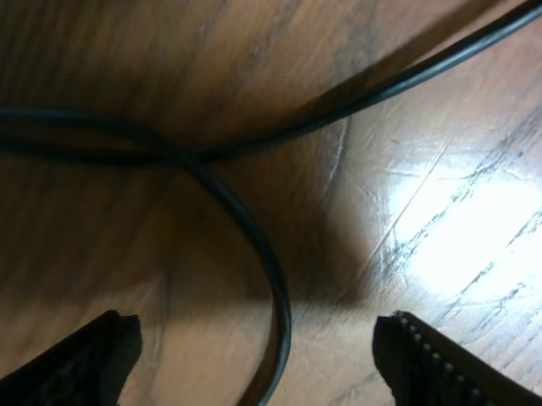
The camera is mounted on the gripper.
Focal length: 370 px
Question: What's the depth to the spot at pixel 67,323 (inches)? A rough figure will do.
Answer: About 5 inches.

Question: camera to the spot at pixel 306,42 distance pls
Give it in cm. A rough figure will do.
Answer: About 9 centimetres.

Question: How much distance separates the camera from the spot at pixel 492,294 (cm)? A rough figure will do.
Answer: About 11 centimetres.

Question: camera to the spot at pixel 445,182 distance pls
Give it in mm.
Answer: About 97 millimetres.

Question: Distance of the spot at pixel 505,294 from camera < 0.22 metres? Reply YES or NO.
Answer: YES.

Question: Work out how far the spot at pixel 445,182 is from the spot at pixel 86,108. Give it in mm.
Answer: About 95 millimetres.

